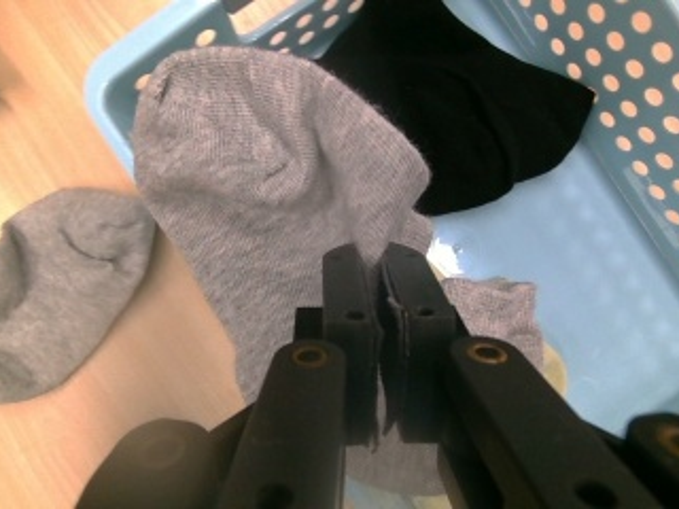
Give the depth of the spot at (618,60) relative to the camera. Report lengths in metres. Digits only.

0.212

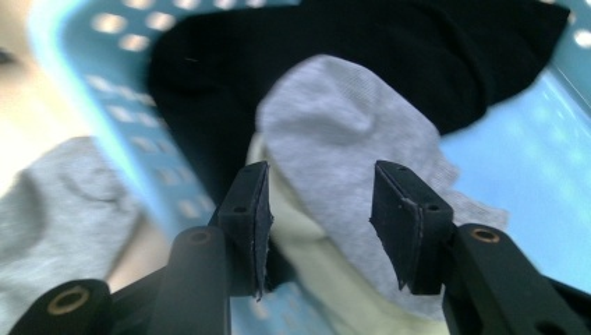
Give the depth of the spot at (434,52) relative to the camera. Report lengths in metres. Digits only.

0.156

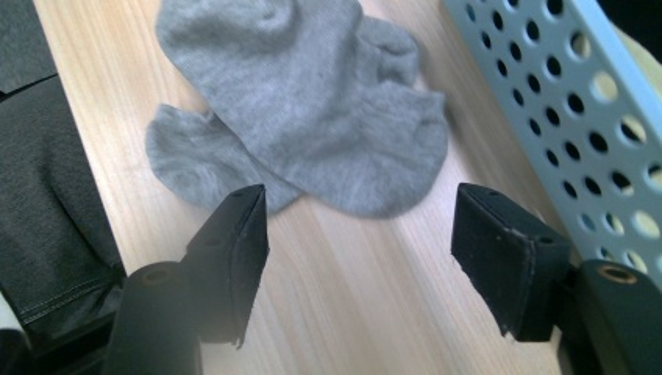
Give the depth of the spot at (509,111) relative to the camera. Report lengths in metres. Digits only.

0.161

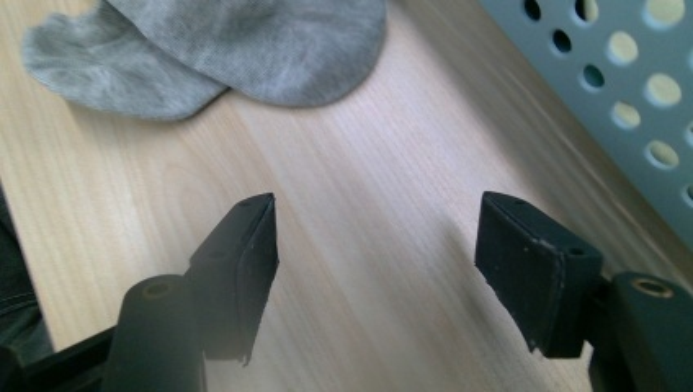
Give the depth of the spot at (231,327) relative to the camera. Report lengths in metres. Digits only.

0.070

